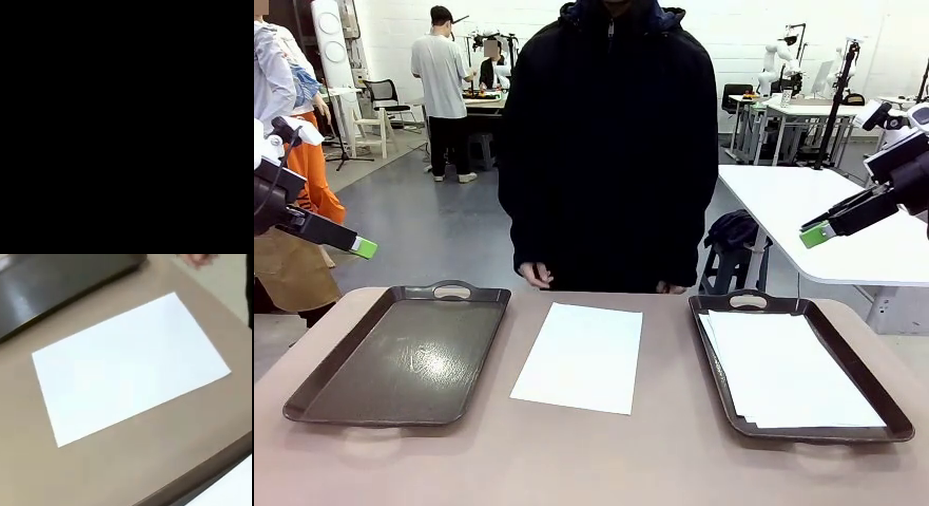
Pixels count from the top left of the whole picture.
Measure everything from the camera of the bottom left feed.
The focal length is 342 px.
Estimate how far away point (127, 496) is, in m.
0.463
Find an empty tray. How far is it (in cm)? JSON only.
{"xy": [53, 273], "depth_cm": 72.4}
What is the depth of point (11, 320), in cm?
68.1
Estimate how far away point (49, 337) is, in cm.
63.5
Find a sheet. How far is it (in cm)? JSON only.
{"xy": [128, 365], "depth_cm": 56.1}
